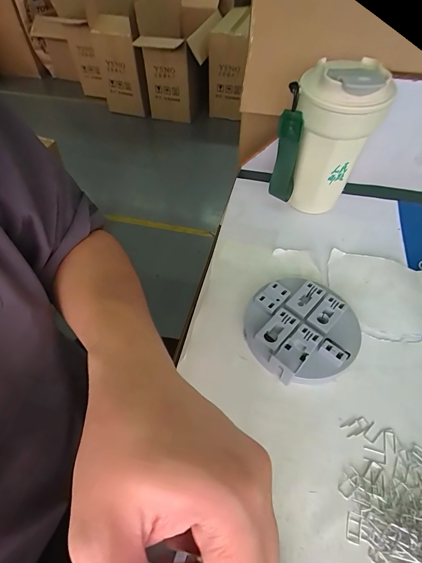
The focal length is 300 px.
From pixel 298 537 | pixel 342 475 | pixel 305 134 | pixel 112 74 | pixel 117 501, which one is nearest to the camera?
pixel 117 501

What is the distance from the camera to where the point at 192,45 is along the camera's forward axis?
62.22 inches

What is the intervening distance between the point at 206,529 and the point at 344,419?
0.176 meters

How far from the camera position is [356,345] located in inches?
10.52

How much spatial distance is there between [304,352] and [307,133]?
21.4 centimetres

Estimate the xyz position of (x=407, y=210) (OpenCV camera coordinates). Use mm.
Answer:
(256, -92, 394)

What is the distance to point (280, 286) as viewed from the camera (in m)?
0.294

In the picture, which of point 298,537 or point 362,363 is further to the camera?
point 362,363

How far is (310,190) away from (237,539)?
1.113ft

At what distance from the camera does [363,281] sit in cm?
32.0

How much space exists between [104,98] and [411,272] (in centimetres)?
239.7

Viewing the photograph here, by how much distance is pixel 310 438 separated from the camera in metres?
0.237

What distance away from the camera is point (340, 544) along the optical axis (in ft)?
0.651

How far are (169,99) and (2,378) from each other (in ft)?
6.896

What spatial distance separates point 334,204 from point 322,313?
0.171 m

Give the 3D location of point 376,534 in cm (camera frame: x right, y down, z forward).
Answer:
(10.9, 16.6, 19.9)

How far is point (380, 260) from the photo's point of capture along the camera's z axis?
0.337 metres

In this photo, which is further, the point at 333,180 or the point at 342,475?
the point at 333,180

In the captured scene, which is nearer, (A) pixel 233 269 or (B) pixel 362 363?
(B) pixel 362 363

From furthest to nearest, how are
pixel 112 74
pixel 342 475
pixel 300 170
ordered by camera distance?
pixel 112 74 → pixel 300 170 → pixel 342 475

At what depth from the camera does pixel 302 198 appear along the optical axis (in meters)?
0.374

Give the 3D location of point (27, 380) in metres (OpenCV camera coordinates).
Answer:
(-0.145, 0.078, 0.240)

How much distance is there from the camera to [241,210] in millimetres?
389
